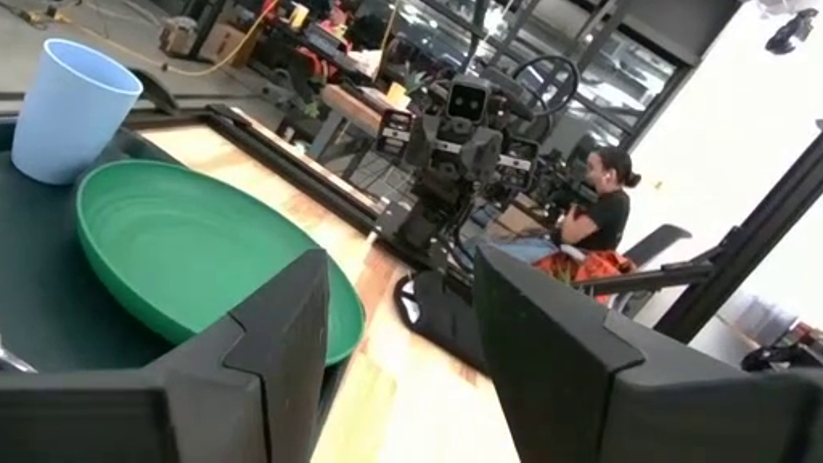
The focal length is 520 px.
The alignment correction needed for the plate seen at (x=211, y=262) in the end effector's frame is 13.1 cm left and 16.5 cm down.
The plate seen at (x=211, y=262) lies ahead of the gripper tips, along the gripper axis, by 29.8 cm.
